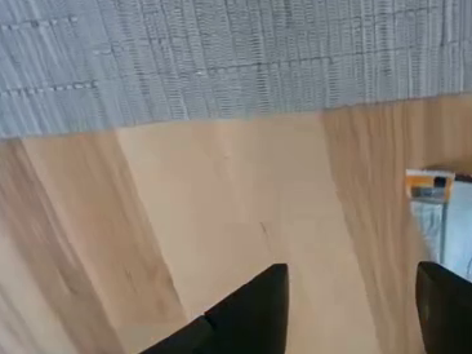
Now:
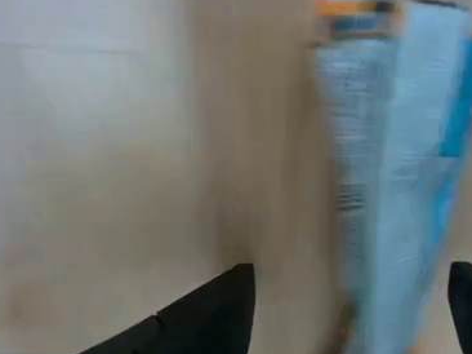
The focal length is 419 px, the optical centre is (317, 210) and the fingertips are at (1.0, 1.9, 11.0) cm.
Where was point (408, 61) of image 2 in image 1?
[452, 210]
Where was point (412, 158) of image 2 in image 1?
[461, 254]
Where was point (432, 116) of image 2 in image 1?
[469, 236]
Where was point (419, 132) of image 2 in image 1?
[463, 243]
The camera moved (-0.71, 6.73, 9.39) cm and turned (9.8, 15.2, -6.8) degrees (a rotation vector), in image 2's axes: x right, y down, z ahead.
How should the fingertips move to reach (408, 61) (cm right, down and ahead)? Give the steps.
In image 1: (452, 210)
Lens distortion: small
Corrected for the turn = (452, 210) rotated by (-9.8, -15.2, 6.8) degrees = (333, 290)
Parallax in y = 290 - 61 = 229 px
Pixels from centre = 290 - 210 = 80 px
Depth = (focal length * move down - pixels from centre * move ahead) / parallax = (419 * 6.73 - 80 * 9.39) / 229 = (2819.87 - 751.2) / 229 = 2068.67 / 229 = 9.0 cm
Right of the camera = (x - centre x) * depth / focal length = (408 - 317) * 9.0 / 419 = 2.0 cm
Down from the camera = (y - centre y) * depth / focal length = (61 - 210) * 9.0 / 419 = -3.2 cm
From the fingertips = (right, down, depth) - fingertips = (2.0, -3.2, 9.0) - (1.0, 1.9, 11.0) = (1.0, -5.1, -2.0) cm
Between the fingers? no
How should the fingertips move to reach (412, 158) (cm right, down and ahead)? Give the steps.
In image 1: (461, 254)
Lens distortion: small
Corrected for the turn = (461, 254) rotated by (-9.8, -15.2, 6.8) degrees = (337, 335)
Parallax in y = 335 - 158 = 177 px
Pixels from centre = 335 - 210 = 125 px
Depth = (focal length * move down - pixels from centre * move ahead) / parallax = (419 * 6.73 - 125 * 9.39) / 177 = (2819.87 - 1173.75) / 177 = 1646.12 / 177 = 9.3 cm
Right of the camera = (x - centre x) * depth / focal length = (412 - 317) * 9.3 / 419 = 2.1 cm
Down from the camera = (y - centre y) * depth / focal length = (158 - 210) * 9.3 / 419 = -1.2 cm
From the fingertips = (right, down, depth) - fingertips = (2.1, -1.2, 9.3) - (1.0, 1.9, 11.0) = (1.1, -3.1, -1.7) cm
Between the fingers? no
